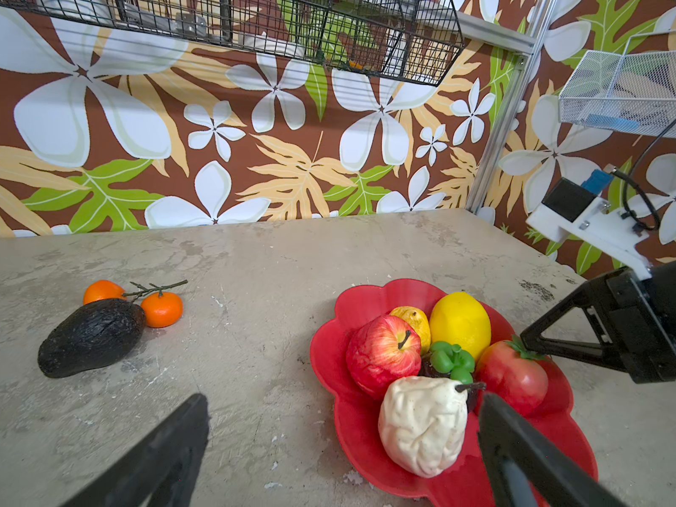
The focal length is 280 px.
Query: In the camera's view, shifting the gripper which way, right or left, would narrow the sideways gap to the smooth lemon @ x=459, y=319?
Result: Right.
Query: If the smooth lemon were nudged slightly to the right from the camera's view, would the smooth lemon and the dark wrinkled avocado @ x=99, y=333 end up further apart or closer together?
Result: Further apart.
Query: If the camera were pointing due north, would the dark wrinkled avocado be west or east of the streaked red apple?
Result: West.
